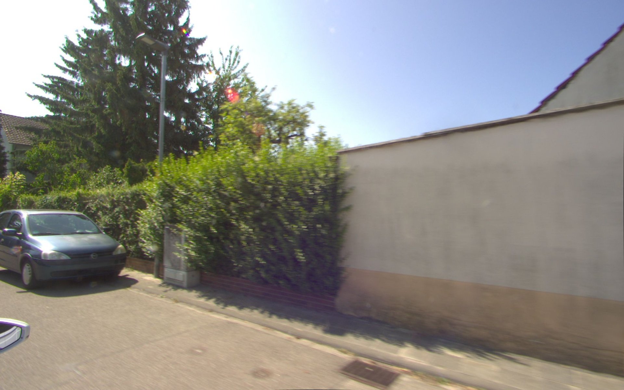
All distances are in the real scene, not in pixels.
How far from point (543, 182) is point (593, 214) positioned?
50 cm

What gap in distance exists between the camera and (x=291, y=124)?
6.40 meters

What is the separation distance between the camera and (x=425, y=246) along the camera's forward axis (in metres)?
3.96

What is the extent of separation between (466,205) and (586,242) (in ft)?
3.68

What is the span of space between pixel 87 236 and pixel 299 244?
15.8 feet

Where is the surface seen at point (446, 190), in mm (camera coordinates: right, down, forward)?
(1621, -123, 3875)

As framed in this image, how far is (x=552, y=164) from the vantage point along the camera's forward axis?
3.31 meters

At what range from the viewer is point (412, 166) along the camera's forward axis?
4.13 m

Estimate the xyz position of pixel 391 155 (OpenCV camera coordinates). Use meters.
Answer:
(1.05, -0.59, 4.27)

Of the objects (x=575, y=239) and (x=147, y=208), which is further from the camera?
(x=147, y=208)

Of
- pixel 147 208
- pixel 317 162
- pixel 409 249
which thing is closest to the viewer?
pixel 409 249

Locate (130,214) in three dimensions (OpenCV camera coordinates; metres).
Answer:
(-4.61, 0.34, 8.08)

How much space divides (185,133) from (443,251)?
70.3 feet

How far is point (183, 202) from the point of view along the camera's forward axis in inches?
253

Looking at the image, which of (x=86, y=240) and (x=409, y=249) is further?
(x=86, y=240)

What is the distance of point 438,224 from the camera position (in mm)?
3903

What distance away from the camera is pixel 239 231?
17.5ft

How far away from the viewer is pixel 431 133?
3.92 meters

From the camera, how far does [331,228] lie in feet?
15.0

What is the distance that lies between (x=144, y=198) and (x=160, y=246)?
1684 millimetres

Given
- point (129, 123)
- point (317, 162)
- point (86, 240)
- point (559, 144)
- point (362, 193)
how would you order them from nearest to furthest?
point (559, 144) → point (362, 193) → point (317, 162) → point (86, 240) → point (129, 123)

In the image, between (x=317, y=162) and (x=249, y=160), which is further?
(x=249, y=160)

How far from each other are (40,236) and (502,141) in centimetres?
791
